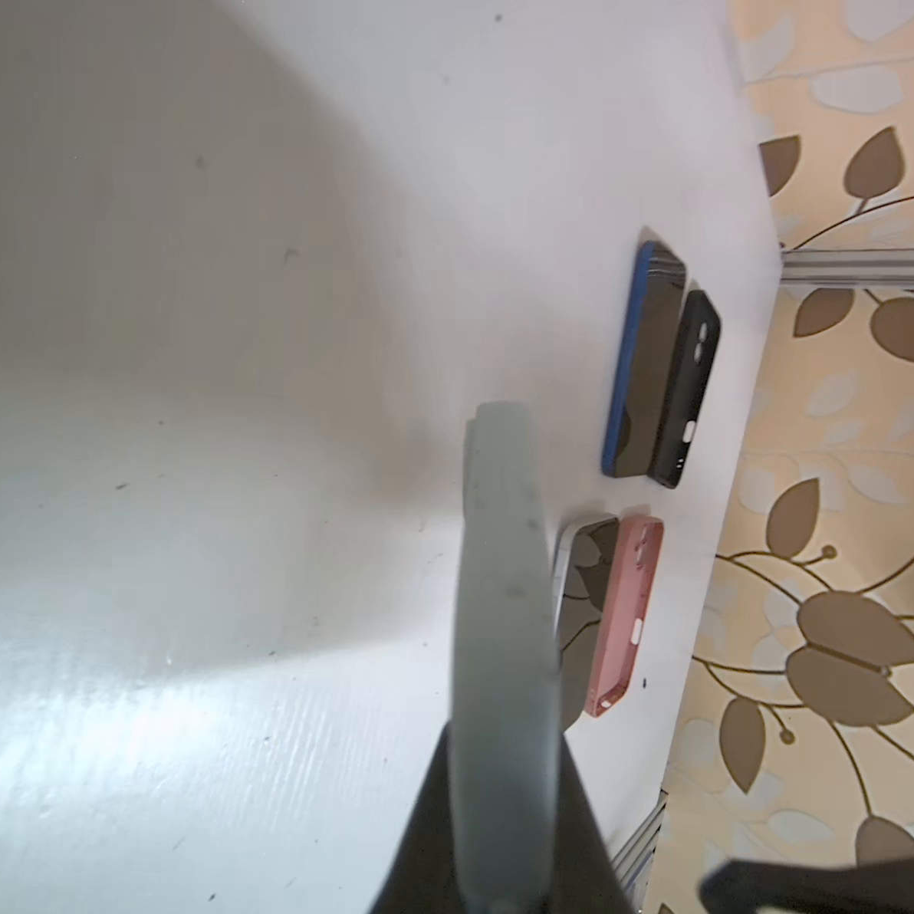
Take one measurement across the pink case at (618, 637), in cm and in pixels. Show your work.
Real size ≈ 15.8 cm
Edges: (602, 713), (645, 515)
Apparent size = √((645 - 602)² + (713 - 515)²) = 203 px
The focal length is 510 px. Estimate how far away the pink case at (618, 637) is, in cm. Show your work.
Distance from the camera = focal length × real size / apparent size = 510 × 15.8 / 203 = 39.7 cm
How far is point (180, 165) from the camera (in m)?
0.12
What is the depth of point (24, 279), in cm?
10.7
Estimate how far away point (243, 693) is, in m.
0.16
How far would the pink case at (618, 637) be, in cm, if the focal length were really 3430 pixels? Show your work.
Distance from the camera = focal length × real size / apparent size = 3430 × 15.8 / 203 = 267.0 cm
